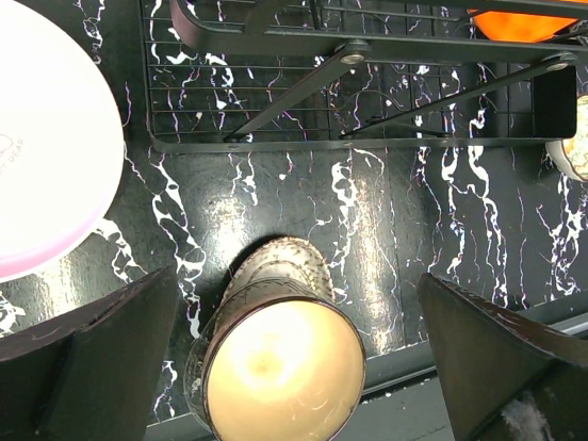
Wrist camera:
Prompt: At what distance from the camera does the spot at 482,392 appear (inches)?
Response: Approximately 3.8 inches

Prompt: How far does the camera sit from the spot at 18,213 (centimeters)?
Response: Approximately 31.2 centimeters

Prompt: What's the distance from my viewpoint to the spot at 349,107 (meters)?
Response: Approximately 0.404 meters

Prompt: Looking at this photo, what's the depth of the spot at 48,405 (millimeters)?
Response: Approximately 73 millimeters

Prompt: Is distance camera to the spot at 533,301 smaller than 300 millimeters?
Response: No

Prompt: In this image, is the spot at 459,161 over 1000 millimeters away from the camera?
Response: No

